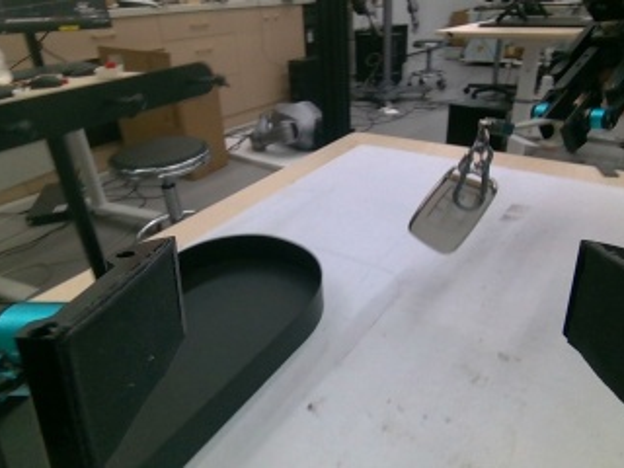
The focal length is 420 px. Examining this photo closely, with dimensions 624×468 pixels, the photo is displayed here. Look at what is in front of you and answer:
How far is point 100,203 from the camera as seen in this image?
1.969 metres

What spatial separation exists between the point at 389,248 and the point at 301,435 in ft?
0.757

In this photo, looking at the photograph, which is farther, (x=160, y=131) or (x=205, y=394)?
(x=160, y=131)

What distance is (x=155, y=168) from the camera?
4.163 ft

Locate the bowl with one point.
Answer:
[449,207]

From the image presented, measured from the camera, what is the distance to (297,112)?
2.464 metres

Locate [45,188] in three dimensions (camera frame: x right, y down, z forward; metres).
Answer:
(-1.398, -0.241, 2.282)

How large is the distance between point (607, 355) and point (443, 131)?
3.023m

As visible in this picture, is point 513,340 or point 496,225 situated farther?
point 496,225

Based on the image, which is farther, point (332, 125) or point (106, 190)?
point (106, 190)

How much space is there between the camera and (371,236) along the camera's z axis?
471 mm

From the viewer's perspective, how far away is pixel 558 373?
290mm

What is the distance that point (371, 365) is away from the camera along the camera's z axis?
31.1 cm

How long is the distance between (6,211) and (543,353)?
251.5 cm

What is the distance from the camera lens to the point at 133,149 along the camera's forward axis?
4.631ft

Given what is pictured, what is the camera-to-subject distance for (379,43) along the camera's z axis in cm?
356.6

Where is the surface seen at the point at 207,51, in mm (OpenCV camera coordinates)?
(-682, -1199, 2807)

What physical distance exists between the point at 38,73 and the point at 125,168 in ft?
2.166
